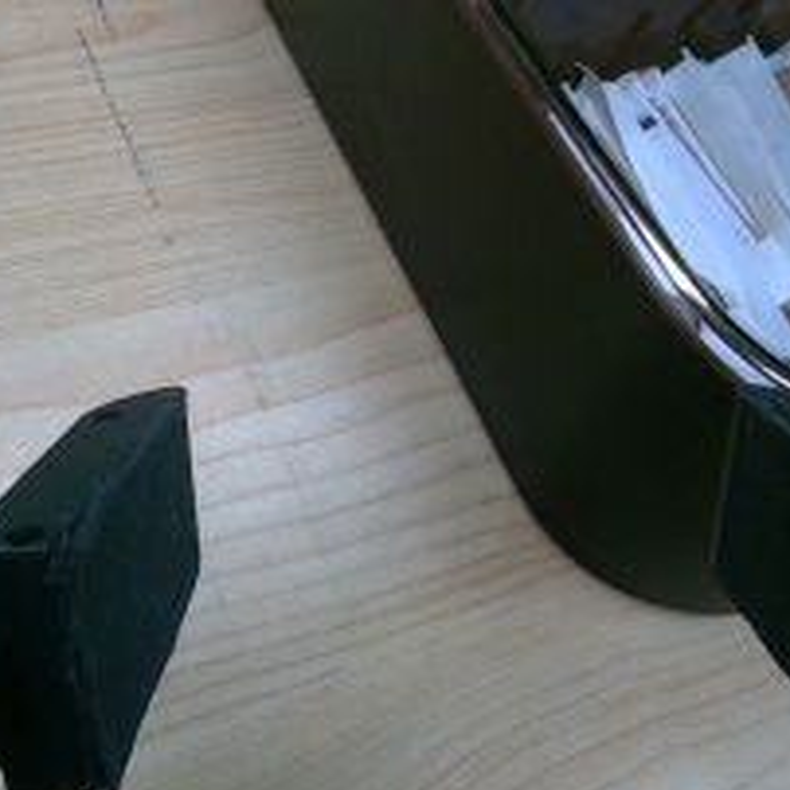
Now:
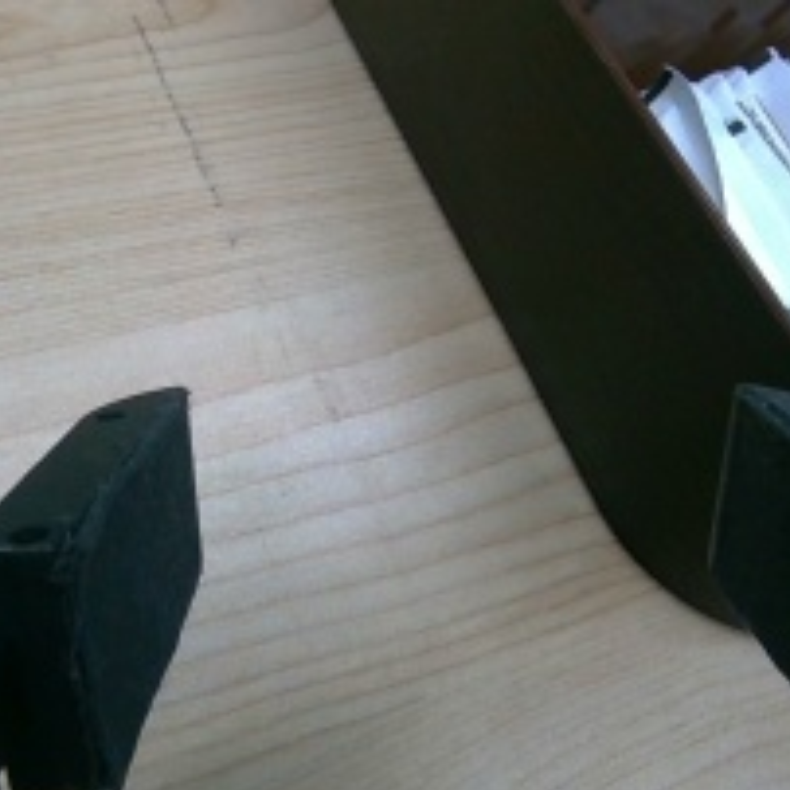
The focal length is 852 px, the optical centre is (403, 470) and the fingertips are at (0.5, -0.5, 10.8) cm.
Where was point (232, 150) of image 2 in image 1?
[170, 155]
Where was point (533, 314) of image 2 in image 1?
[460, 308]
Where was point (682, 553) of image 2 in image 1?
[597, 532]
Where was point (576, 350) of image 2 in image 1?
[493, 336]
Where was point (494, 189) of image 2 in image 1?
[417, 187]
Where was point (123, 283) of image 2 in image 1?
[60, 280]
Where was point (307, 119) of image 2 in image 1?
[243, 125]
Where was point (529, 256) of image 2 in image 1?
[449, 249]
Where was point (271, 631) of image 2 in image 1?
[196, 607]
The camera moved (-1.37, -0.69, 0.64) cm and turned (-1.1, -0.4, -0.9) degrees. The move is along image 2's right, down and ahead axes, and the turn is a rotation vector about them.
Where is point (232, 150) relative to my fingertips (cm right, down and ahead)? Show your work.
Match in image 1: (170, 155)
Lens distortion: small
Without the rotation = (170, 155) rotated by (1.1, 0.4, 0.9) degrees = (180, 133)
Disparity in x = 180 - 232 = -52 px
Pixels from centre = 180 - 403 = -223 px
Depth = (focal length * move right - pixels from centre * move ahead) / disparity = (852 * (-1.37) - (-223) * 0.64) / (-52) = (-1167.24 - (-142.72)) / (-52) = -1024.52 / (-52) = 19.7 cm
Right of the camera = (x - centre x) * depth / focal length = (232 - 403) * 19.7 / 852 = -4.0 cm
Down from the camera = (y - centre y) * depth / focal length = (150 - 470) * 19.7 / 852 = -7.4 cm
From the fingertips = (right, down, depth) - fingertips = (-4.0, -7.4, 19.7) - (0.5, -0.5, 10.8) = (-4.5, -6.9, 8.9) cm
Between the fingers? no
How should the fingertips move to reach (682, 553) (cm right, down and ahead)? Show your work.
Match in image 1: (597, 532)
Lens distortion: small
Without the rotation = (597, 532) rotated by (1.1, 0.4, 0.9) degrees = (602, 519)
Disparity in x = 602 - 682 = -80 px
Pixels from centre = 602 - 403 = 199 px
Depth = (focal length * move right - pixels from centre * move ahead) / disparity = (852 * (-1.37) - 199 * 0.64) / (-80) = (-1167.24 - 127.36) / (-80) = -1294.6 / (-80) = 16.2 cm
Right of the camera = (x - centre x) * depth / focal length = (682 - 403) * 16.2 / 852 = 5.3 cm
Down from the camera = (y - centre y) * depth / focal length = (553 - 470) * 16.2 / 852 = 1.6 cm
From the fingertips = (right, down, depth) - fingertips = (5.3, 1.6, 16.2) - (0.5, -0.5, 10.8) = (4.8, 2.1, 5.4) cm
Between the fingers? no
